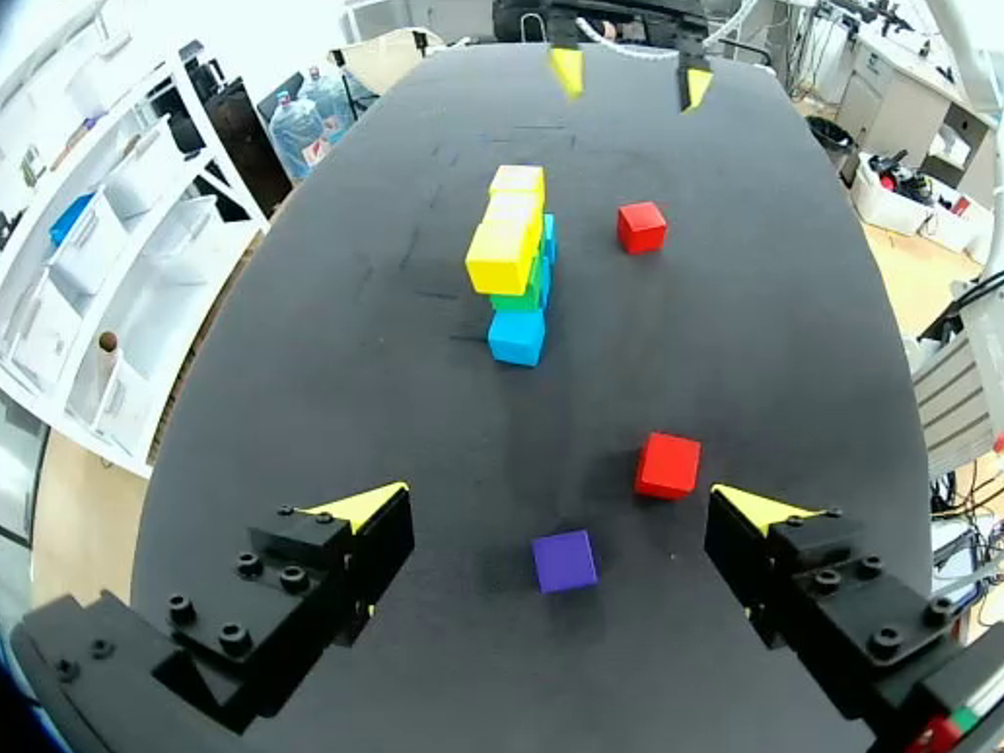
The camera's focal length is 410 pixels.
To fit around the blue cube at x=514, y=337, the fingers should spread 3.5 centimeters.
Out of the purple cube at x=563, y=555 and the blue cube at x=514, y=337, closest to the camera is the purple cube.
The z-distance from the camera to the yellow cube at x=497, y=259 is 21.9 centimeters.
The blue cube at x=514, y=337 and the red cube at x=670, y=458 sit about 12.2 centimeters from each other.
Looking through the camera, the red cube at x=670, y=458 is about 21.8 centimeters away.
